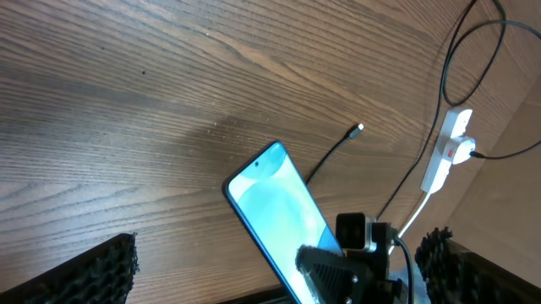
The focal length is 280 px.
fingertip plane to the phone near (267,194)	0.115 meters
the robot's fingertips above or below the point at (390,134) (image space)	below
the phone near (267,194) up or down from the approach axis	down
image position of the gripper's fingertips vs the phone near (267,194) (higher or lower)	lower
